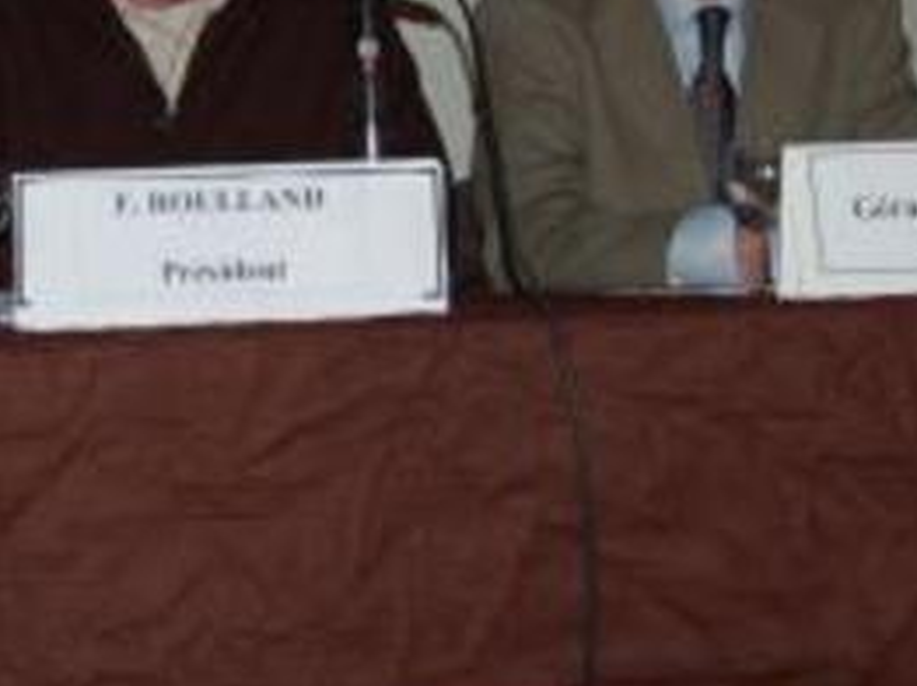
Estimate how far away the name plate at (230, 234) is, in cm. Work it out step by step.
Opposite edges: (13, 254), (448, 237)
Physical size ≈ 34.6 cm
Apparent size = √((448 - 13)² + (254 - 237)²) = 435 px
Focal length ≈ 2330 px
Depth = focal length · physical size / apparent size = 2330 · 34.6 / 435 = 185.3 cm
